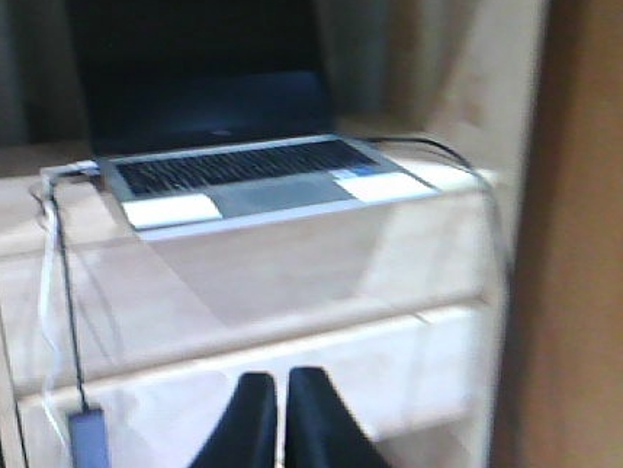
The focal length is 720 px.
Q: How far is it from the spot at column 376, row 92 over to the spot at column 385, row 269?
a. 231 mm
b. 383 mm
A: b
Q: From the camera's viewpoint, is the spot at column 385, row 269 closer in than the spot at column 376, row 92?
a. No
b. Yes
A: b
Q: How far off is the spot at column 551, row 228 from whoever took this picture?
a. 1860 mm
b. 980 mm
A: b
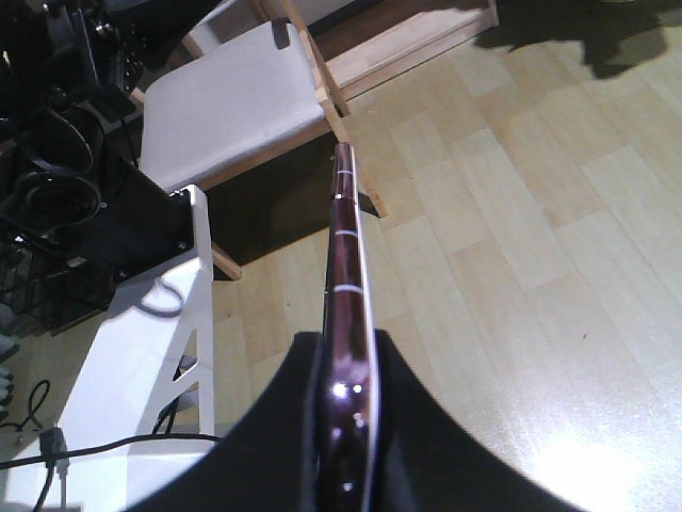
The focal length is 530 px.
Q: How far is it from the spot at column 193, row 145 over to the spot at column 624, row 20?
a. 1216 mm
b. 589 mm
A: a
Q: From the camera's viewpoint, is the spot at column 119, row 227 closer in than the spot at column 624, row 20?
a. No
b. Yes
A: b
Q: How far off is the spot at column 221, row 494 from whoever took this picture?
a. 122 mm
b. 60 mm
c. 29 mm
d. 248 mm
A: b
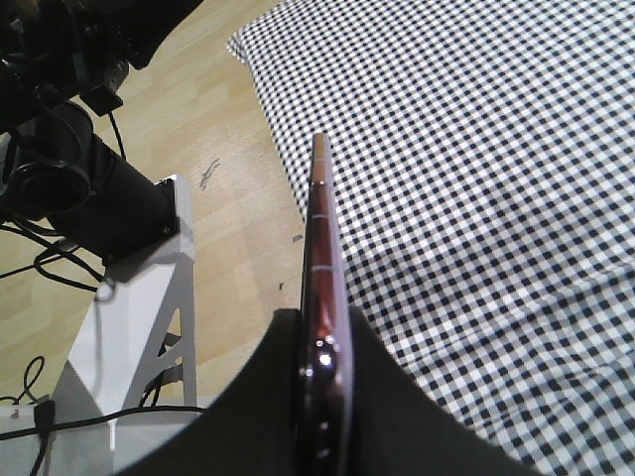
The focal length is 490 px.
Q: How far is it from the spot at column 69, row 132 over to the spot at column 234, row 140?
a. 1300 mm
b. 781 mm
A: a
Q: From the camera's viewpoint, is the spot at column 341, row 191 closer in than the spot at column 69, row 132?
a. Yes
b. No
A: b
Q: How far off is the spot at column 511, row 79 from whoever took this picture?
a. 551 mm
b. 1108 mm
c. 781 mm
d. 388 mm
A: c
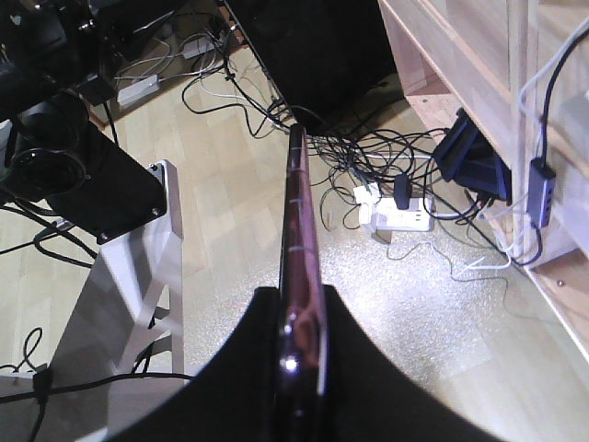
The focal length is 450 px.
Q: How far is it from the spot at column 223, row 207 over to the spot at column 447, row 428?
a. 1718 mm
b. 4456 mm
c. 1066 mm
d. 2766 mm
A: a
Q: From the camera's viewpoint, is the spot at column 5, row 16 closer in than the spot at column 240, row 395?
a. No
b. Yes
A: a
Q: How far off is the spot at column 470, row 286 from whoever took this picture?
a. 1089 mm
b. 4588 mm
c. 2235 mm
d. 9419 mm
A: a
